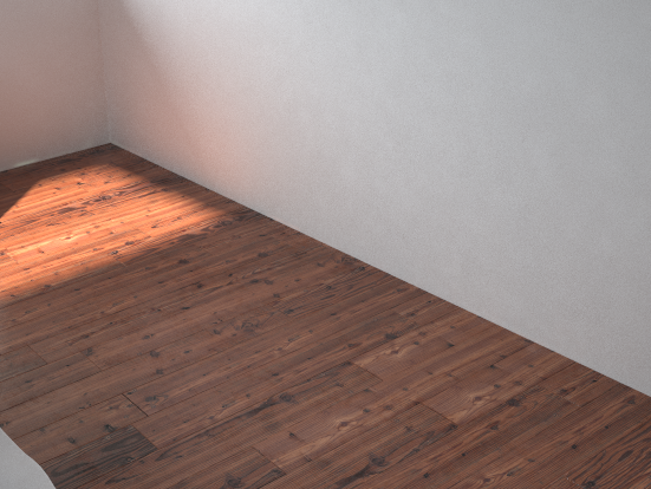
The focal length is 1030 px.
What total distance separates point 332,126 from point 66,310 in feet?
3.27

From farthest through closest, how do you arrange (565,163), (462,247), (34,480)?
1. (462,247)
2. (565,163)
3. (34,480)

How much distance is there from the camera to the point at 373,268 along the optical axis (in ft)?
11.1

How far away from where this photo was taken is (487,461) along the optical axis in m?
2.47

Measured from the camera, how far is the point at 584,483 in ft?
7.85

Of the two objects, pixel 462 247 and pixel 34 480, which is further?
pixel 462 247

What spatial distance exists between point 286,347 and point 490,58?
0.97m

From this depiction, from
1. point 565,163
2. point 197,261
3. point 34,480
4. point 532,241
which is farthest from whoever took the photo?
point 197,261

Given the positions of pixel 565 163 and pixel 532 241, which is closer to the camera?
pixel 565 163

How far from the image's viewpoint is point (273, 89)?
11.6ft

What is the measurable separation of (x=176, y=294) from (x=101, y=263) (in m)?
0.37

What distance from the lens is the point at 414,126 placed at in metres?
3.04

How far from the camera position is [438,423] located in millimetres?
2609

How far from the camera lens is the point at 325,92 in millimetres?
3317

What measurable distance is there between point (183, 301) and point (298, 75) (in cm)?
82

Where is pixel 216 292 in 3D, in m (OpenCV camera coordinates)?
(-0.33, 0.14, 3.27)

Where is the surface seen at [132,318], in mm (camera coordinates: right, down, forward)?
(-568, 212, 3133)

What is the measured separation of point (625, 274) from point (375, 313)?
77cm

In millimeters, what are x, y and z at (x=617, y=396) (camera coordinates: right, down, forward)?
(704, 352, 2688)

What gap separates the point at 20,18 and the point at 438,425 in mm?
2591

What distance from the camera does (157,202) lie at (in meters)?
3.97

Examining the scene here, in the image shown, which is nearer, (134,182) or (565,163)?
(565,163)

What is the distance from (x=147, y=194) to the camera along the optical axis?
4049 mm
